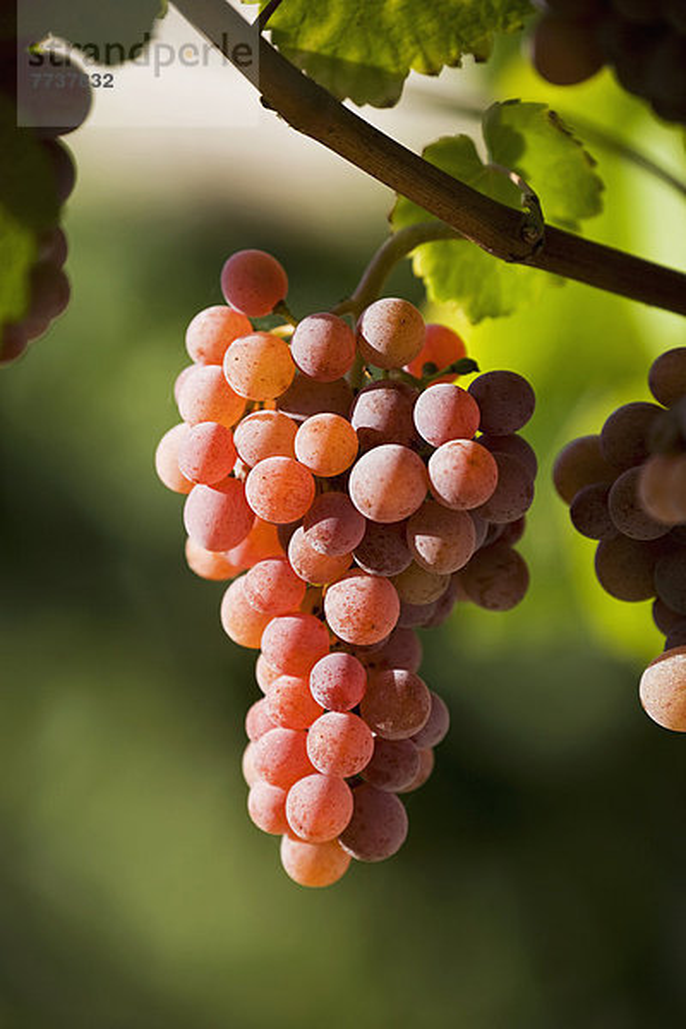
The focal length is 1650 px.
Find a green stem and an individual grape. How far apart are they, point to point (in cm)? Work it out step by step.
Green stem: pixel (391, 259), depth ≈ 33.0 cm
Individual grape: pixel (388, 482), depth ≈ 29.4 cm
Gap across the image ≈ 4.5 cm
Depth gap = 33.0 - 29.4 = 3.6 cm
Distance = sqrt(gap across the image^2 + depth gap^2) = sqrt(4.5^2 + 3.6^2) = 5.8 cm
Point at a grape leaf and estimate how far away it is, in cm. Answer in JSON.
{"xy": [542, 174], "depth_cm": 36.9}
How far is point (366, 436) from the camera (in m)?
0.304
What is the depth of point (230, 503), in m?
0.316
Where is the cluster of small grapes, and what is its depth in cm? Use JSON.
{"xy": [342, 544], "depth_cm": 30.1}
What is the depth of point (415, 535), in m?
0.303
